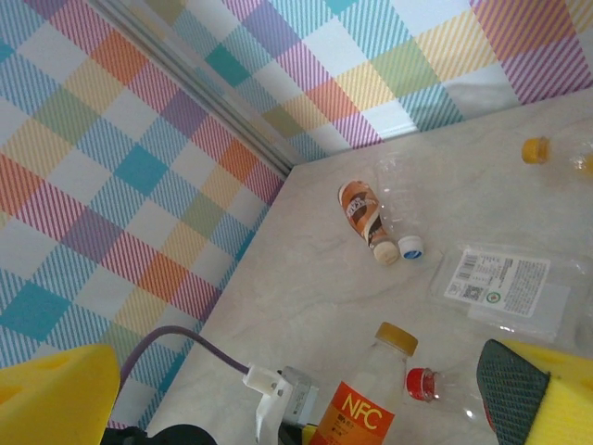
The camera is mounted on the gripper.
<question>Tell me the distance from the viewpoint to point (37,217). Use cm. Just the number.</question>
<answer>69.4</answer>
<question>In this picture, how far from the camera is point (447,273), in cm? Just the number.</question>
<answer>39.2</answer>
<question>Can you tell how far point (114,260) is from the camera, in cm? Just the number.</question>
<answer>77.2</answer>
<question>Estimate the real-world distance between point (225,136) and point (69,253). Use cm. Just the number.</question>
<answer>44.5</answer>
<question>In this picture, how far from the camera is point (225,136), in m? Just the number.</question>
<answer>0.930</answer>
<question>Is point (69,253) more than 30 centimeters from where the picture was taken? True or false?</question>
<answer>true</answer>
